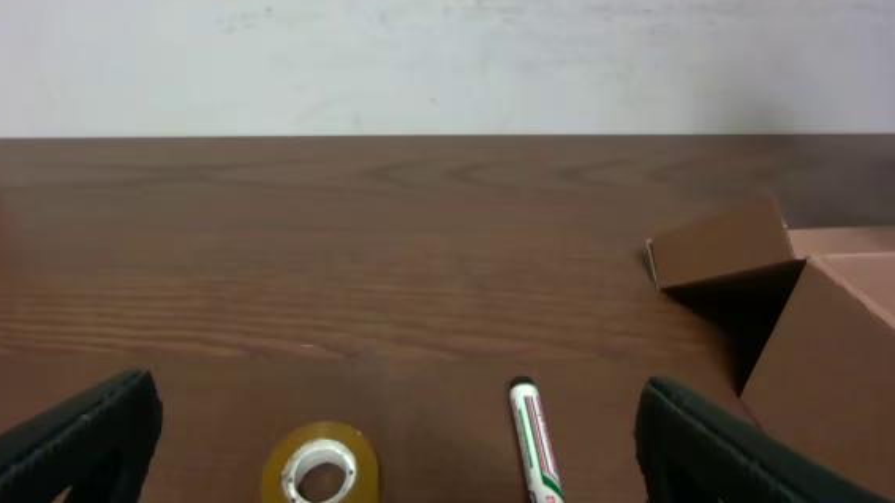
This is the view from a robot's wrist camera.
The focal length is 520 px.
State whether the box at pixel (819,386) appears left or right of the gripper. right
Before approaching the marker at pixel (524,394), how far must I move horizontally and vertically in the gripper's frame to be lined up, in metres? right 0.070 metres; down 0.134 metres
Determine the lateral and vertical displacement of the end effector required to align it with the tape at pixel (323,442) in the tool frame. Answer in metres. left 0.034 metres; down 0.137 metres
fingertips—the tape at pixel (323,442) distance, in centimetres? 17.8 centimetres
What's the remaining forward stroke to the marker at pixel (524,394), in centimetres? 13.6 centimetres
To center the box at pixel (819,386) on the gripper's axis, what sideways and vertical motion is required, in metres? right 0.188 metres; down 0.093 metres
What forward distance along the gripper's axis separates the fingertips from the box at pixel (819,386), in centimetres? 9.8 centimetres
